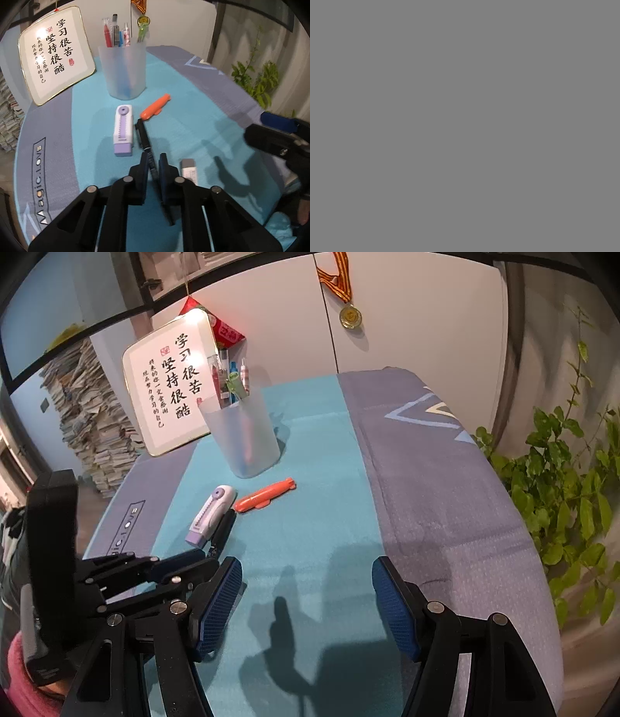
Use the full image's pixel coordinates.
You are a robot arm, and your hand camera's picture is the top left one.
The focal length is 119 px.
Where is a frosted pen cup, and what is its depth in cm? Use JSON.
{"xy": [123, 71], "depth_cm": 15.6}
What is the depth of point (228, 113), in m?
0.19
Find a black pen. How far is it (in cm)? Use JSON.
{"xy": [144, 138], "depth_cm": 14.5}
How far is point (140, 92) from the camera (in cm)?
20.7
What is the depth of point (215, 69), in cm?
30.0
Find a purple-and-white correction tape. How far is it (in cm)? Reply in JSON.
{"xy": [124, 130], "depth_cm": 14.3}
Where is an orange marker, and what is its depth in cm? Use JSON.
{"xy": [156, 106], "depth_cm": 17.7}
